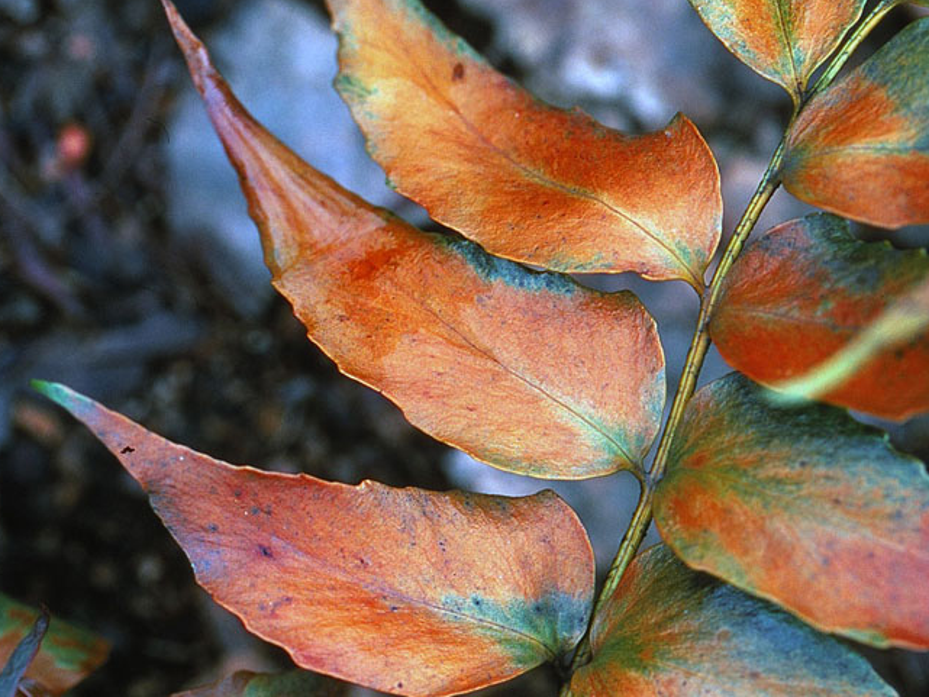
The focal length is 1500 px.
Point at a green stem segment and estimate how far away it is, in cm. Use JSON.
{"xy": [681, 400], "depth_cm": 19.6}
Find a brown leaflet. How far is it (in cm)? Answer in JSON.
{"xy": [448, 315], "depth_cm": 19.2}
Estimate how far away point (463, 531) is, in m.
0.190
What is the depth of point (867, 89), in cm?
18.8
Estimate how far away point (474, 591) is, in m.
0.191
